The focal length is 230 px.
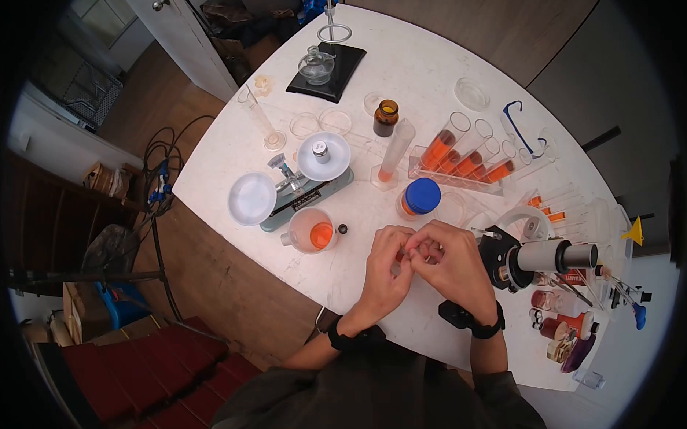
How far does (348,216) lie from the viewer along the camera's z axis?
402 mm

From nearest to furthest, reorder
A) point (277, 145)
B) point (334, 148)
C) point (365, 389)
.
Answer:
1. point (365, 389)
2. point (334, 148)
3. point (277, 145)

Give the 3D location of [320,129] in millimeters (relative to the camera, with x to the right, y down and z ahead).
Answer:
(-46, -171, 427)

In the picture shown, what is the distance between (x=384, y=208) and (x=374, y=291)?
0.550ft

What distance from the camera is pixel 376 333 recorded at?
13.33 inches

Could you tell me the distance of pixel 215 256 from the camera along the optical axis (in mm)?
1135

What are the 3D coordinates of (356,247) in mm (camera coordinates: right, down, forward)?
(23, 59, 394)

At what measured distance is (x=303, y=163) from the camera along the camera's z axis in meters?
0.326

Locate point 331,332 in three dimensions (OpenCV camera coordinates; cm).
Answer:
(-1.8, 18.8, 32.2)

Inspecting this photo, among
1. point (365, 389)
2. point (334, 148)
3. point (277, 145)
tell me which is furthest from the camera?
point (277, 145)

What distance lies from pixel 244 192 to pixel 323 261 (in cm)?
18.1

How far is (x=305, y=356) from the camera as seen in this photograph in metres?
0.330

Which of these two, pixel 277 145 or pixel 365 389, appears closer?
pixel 365 389

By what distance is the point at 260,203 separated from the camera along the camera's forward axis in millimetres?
310

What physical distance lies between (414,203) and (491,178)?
0.198 meters

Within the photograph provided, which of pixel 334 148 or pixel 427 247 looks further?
pixel 334 148

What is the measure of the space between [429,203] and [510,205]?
0.265 m

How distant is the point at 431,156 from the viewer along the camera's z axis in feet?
1.098

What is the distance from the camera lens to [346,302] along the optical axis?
14.91 inches

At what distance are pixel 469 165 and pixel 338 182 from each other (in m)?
0.230

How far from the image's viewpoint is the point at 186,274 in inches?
43.61

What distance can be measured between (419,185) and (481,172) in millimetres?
166
